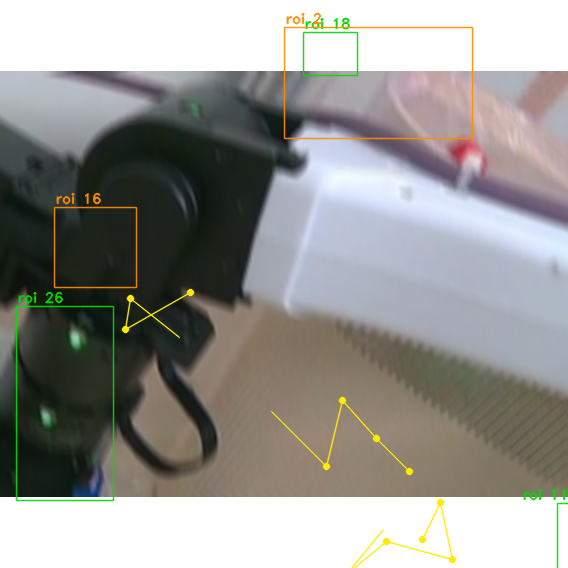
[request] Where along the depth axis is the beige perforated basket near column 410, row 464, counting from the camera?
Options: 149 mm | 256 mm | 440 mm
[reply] 440 mm
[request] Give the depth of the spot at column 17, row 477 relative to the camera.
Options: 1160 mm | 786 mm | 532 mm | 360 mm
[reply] 360 mm
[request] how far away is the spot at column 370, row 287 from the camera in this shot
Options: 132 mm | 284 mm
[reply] 284 mm
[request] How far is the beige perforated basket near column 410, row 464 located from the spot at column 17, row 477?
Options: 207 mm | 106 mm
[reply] 207 mm
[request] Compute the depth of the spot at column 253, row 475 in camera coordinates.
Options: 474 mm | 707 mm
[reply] 474 mm
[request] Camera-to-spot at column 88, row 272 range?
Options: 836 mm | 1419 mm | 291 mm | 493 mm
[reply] 291 mm
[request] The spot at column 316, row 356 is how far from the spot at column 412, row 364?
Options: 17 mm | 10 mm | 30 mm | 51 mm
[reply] 51 mm
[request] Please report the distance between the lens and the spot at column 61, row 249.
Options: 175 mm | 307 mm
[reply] 307 mm
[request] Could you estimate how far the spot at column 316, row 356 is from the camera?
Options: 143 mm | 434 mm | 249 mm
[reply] 434 mm
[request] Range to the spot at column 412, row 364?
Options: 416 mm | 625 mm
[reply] 416 mm
